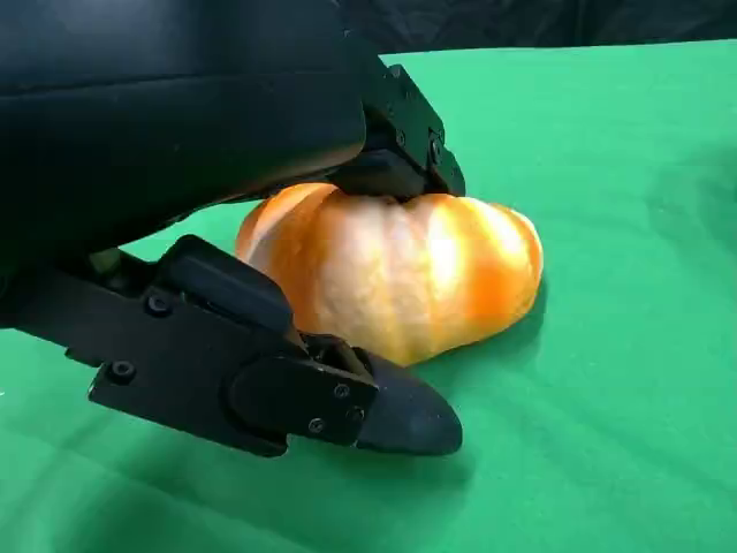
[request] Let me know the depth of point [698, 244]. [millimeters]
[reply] 177
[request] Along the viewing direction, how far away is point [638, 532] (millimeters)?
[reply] 100
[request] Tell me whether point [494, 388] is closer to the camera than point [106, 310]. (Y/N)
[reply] N
